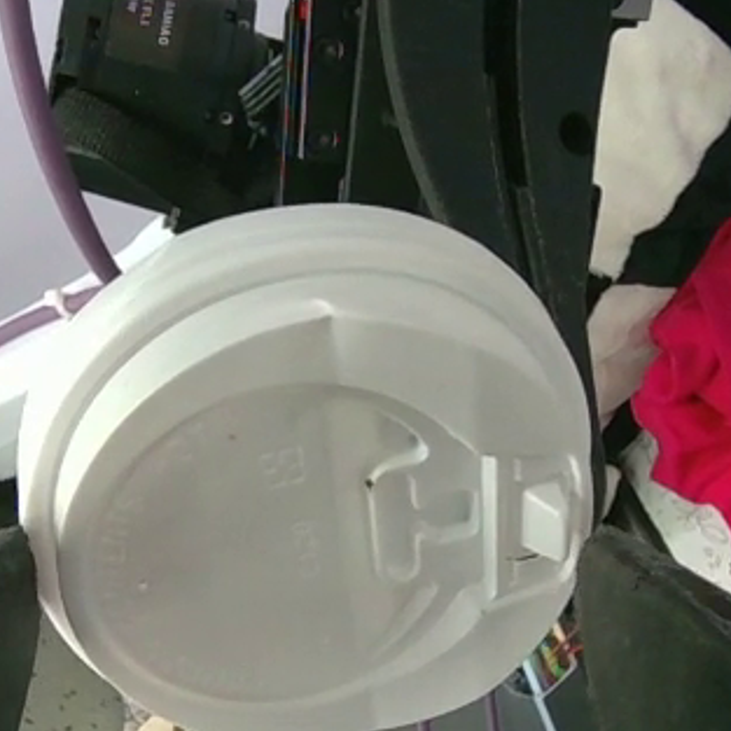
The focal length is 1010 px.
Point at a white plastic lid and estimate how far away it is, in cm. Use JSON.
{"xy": [307, 421], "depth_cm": 13.6}
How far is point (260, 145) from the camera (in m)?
0.288
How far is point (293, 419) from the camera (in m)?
0.136
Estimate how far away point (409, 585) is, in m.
0.151
